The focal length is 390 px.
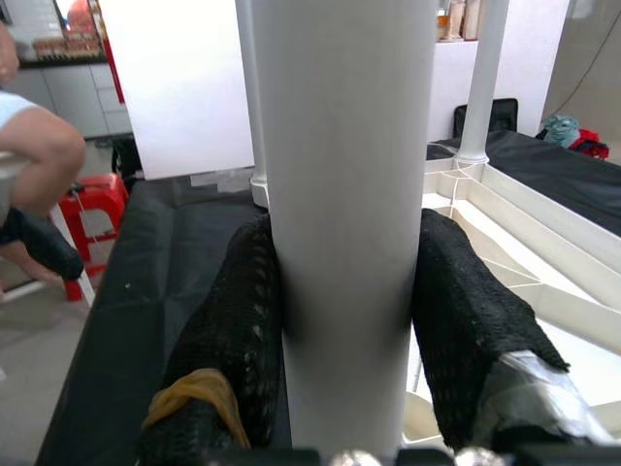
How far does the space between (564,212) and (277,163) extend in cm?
52.2

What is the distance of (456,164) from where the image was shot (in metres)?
0.60

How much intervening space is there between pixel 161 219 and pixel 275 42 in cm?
64.2

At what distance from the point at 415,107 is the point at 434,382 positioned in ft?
0.16

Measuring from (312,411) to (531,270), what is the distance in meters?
0.44

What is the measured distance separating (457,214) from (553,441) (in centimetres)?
54.6

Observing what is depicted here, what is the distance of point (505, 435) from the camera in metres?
0.06

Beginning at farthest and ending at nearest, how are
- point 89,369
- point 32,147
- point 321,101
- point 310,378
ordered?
1. point 32,147
2. point 89,369
3. point 310,378
4. point 321,101

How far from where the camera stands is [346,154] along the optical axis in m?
0.06

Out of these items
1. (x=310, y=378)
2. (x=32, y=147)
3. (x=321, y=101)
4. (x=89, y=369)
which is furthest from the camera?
(x=32, y=147)

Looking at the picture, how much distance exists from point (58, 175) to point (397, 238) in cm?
118.5

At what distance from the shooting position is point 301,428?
0.327 ft

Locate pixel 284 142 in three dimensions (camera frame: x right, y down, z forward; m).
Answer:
(-0.004, -0.015, 0.067)

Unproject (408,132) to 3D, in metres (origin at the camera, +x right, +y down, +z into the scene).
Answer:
(0.016, -0.016, 0.064)

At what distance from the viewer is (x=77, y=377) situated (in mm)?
363

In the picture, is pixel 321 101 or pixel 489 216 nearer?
pixel 321 101

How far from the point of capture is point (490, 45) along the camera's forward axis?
525mm

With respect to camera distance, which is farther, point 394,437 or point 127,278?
point 127,278

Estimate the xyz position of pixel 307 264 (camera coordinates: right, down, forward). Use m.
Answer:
(-0.001, 0.007, 0.075)

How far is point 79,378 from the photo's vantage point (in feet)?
1.19

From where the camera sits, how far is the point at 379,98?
0.199 feet

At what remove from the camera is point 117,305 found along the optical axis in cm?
45.7

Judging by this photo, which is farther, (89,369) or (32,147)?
(32,147)
